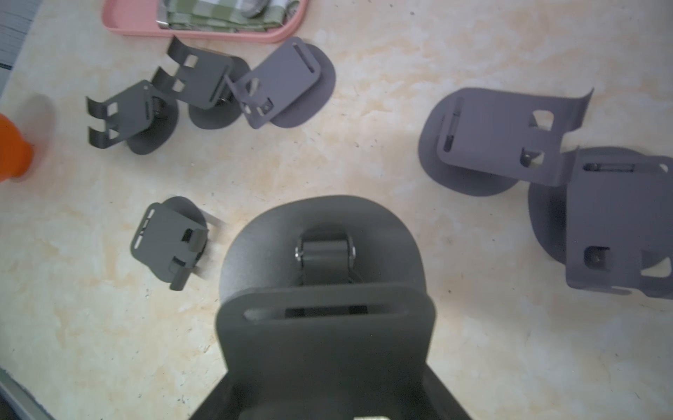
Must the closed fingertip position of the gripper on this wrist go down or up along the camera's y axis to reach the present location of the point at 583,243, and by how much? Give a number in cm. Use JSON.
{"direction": "up", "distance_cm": 3.9}

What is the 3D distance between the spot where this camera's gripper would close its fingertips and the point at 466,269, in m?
0.130

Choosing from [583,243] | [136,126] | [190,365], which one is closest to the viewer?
[583,243]

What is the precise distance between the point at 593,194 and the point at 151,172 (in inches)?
15.57

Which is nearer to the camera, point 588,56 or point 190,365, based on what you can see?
point 588,56

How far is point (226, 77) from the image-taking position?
0.238m

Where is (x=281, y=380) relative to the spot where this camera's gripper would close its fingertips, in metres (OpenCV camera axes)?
(-0.014, -0.010, -0.031)

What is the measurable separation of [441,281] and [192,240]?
21.2 centimetres

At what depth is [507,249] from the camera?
0.171 m

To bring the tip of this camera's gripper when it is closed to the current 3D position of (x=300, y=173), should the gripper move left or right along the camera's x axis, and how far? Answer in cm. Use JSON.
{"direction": "left", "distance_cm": 3.0}

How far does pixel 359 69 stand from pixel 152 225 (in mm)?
249

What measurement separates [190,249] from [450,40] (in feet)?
0.938

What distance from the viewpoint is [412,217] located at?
0.629 ft

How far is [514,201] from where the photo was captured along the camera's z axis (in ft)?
0.571

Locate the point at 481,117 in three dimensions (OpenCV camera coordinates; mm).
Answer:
(109, -72, 171)

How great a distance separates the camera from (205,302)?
0.758ft

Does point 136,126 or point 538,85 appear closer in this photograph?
point 538,85

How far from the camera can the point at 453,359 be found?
170mm

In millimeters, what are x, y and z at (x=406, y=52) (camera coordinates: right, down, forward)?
(67, -144, 213)

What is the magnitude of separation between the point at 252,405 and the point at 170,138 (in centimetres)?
30.0

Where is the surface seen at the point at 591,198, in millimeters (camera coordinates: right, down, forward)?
(161, -15, 146)

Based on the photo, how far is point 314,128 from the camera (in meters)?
0.226

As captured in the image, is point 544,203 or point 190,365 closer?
point 544,203

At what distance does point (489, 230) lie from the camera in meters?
0.176

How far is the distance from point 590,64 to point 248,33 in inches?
12.07

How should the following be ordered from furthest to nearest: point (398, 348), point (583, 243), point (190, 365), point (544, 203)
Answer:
1. point (190, 365)
2. point (544, 203)
3. point (583, 243)
4. point (398, 348)

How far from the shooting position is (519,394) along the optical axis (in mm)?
158
